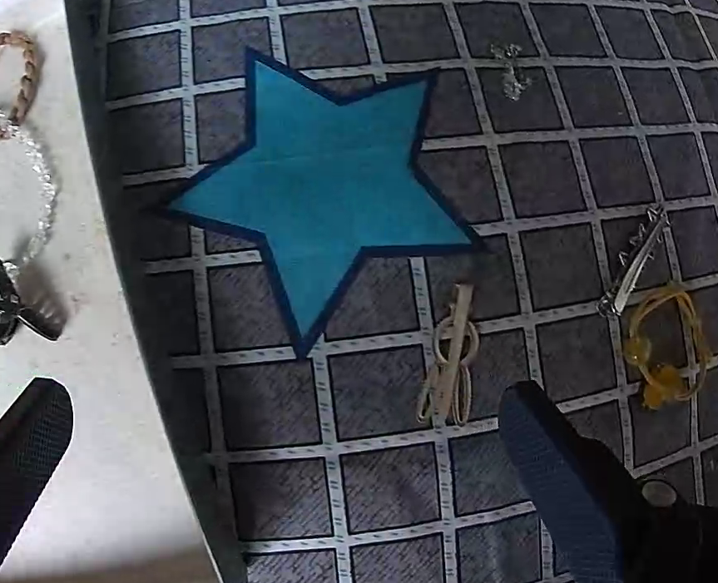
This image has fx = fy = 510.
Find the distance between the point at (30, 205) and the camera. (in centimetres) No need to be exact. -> The camera is 19 centimetres from the point at (30, 205).
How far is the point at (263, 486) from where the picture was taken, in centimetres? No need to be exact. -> Depth: 19 centimetres.
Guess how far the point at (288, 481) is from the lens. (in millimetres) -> 191 millimetres from the camera.
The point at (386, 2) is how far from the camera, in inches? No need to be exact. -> Approximately 9 inches.
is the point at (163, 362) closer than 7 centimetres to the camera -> No
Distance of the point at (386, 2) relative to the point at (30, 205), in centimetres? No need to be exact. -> About 19 centimetres.
